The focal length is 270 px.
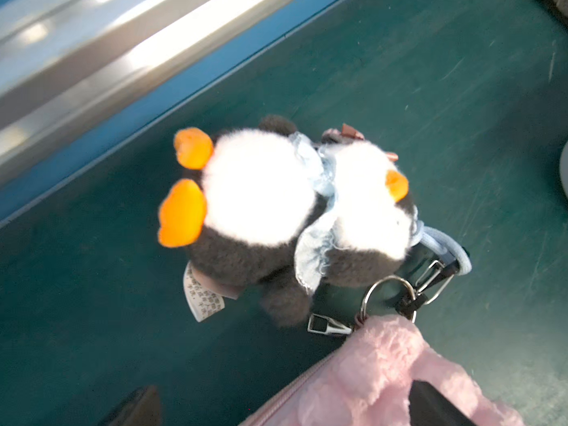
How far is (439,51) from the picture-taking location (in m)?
0.203

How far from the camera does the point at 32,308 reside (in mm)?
157

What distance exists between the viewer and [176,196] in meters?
0.106

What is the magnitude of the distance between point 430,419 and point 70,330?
183mm

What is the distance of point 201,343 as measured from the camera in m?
0.149

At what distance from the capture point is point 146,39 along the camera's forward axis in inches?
5.28

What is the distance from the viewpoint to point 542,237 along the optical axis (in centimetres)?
16.7

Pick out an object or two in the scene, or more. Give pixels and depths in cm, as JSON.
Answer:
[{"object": "metal snap clasp", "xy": [435, 279], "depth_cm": 15.5}]

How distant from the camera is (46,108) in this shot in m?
0.124

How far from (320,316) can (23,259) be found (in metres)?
0.183

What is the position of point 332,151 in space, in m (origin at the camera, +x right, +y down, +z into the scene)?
(0.021, -0.025, 0.122)

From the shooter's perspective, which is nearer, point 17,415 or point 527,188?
point 17,415

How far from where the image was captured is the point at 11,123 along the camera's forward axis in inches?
4.72

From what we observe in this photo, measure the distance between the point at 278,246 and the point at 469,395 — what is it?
0.097 meters

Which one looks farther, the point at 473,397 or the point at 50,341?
the point at 50,341

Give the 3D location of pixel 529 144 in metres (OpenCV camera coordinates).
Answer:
(0.164, -0.042, 0.183)

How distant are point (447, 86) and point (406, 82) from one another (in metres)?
0.029
